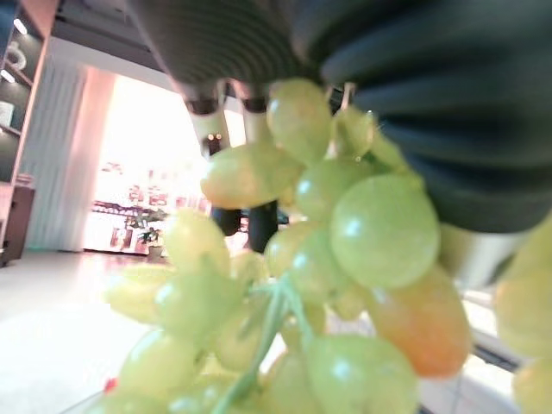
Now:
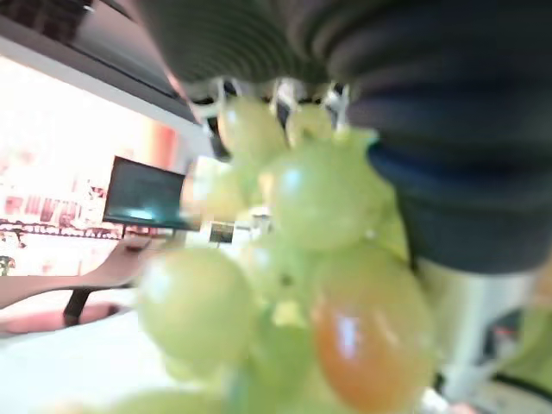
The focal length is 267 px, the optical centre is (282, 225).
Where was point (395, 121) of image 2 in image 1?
on the gripper
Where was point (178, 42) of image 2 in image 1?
on the gripper
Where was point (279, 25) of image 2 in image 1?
on the gripper
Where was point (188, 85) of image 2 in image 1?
on the gripper
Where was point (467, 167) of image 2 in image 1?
on the gripper
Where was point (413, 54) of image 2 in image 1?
on the gripper
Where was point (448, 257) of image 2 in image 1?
on the gripper
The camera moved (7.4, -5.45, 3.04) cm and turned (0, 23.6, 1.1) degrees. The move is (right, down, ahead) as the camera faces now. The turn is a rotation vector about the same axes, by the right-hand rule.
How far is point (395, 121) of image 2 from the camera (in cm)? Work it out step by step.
Same point in image 1: it moves with the camera, so can't triangulate
Depth by eye ≈ 4.6 cm
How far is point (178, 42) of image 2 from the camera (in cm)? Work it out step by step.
Same point in image 1: it moves with the camera, so can't triangulate
Depth by eye ≈ 5.6 cm
